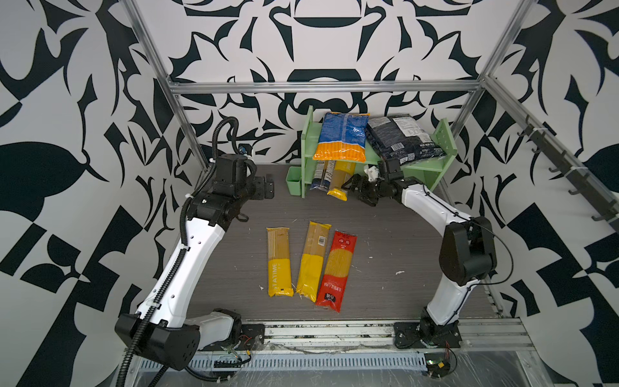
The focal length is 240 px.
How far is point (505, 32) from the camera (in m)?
0.809
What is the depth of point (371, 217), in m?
1.039
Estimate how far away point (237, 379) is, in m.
0.686
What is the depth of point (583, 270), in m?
0.602
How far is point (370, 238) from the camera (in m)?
0.972
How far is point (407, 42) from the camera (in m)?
0.849
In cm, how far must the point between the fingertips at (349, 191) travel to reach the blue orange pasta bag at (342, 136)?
20.9
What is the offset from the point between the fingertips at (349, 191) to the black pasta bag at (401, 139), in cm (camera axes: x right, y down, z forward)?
16.6, -18.3, -7.7
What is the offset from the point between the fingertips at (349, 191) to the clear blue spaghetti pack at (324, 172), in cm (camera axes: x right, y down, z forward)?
-9.4, -7.6, 6.0
